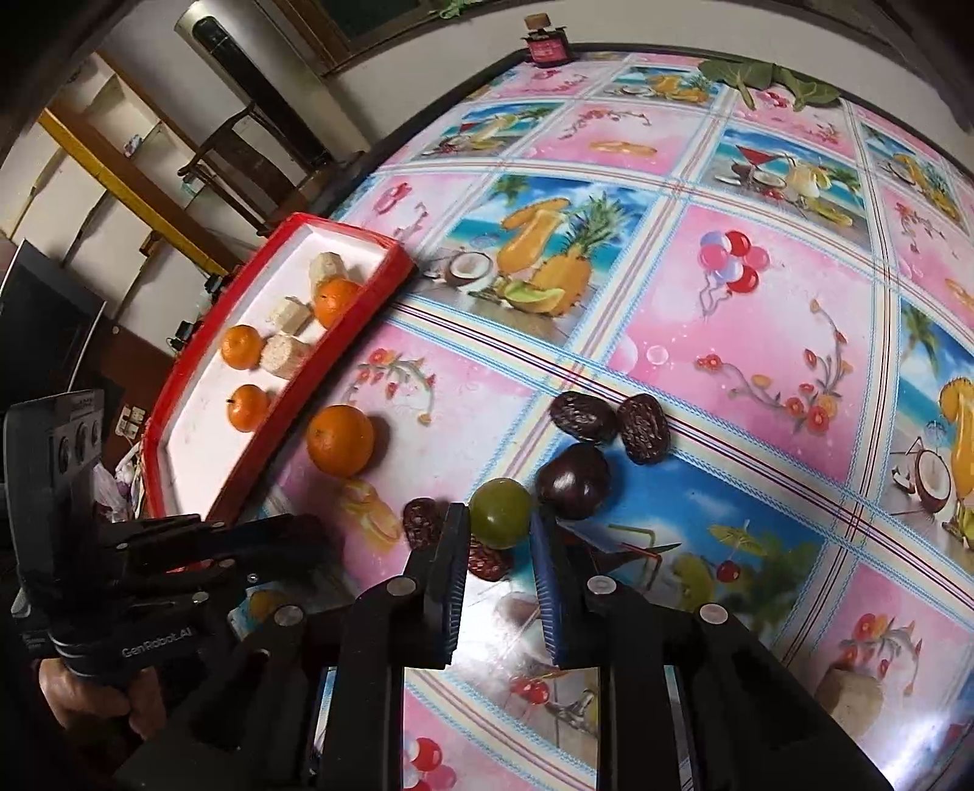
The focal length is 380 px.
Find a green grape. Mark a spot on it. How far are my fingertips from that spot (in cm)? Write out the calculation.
Where the fingertips would meet: pixel (499, 521), depth ~ 12.9 cm
Green grape: pixel (502, 504), depth ~ 12.4 cm
Forward = object depth - fingertip depth = 12.4 - 12.9 = -0.5 cm
Right of the fingertips ~ 0.1 cm
Down from the fingertips ~ -0.8 cm
Straight-line distance = sqrt(forward**2 + right**2 + down**2) = sqrt((-0.5)**2 + 0.1**2 + (-0.8)**2) = 0.9 cm
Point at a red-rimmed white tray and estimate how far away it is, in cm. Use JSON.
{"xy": [204, 468], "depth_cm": 24.4}
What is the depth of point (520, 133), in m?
0.273
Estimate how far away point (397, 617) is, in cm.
7.1
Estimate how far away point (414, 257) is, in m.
0.245
